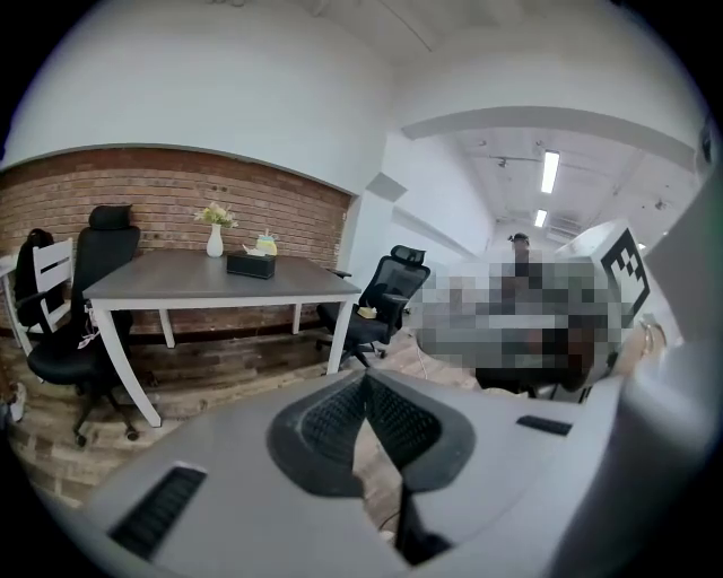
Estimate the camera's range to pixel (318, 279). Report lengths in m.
Approximately 0.929 metres
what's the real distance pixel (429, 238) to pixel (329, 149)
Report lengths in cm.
Approximately 218.0 centimetres
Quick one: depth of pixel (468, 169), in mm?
Approximately 2544 millimetres
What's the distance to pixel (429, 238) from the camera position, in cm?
Approximately 273.4 centimetres
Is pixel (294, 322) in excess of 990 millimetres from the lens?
Yes
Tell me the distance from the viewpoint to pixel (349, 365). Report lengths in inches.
Approximately 53.1 inches
